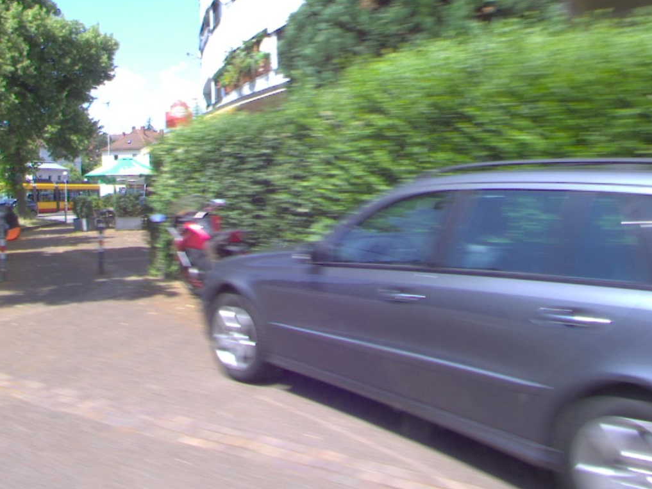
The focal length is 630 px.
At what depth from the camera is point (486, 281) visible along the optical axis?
2888 mm

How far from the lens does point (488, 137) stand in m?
5.09

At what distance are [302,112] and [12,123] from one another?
28.8 meters

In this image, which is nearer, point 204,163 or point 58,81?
point 204,163

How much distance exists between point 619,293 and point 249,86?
670 inches

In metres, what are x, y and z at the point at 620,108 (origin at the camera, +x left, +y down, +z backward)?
(-2.01, -0.90, -4.39)

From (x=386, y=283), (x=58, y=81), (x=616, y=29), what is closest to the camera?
(x=386, y=283)

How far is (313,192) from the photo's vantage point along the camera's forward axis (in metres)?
6.35

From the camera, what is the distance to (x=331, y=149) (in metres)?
6.08

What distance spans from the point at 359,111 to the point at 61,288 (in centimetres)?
526

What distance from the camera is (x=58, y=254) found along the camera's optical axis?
47.3 ft

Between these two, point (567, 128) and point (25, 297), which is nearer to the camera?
point (567, 128)

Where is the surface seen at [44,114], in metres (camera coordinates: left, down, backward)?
(13.57, -6.02, -29.28)

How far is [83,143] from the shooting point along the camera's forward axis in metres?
29.7

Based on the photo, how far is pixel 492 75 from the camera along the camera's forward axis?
5.20 metres

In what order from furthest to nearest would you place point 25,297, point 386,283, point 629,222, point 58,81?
point 58,81
point 25,297
point 386,283
point 629,222

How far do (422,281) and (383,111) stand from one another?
2.84 m

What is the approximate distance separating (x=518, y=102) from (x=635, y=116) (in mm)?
859

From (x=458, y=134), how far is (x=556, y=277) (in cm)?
277

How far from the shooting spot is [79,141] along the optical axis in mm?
29615

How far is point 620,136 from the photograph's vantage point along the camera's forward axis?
14.5 feet

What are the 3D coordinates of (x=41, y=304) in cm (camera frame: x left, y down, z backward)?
(349, 70, -761)

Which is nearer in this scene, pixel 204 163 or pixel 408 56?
pixel 408 56
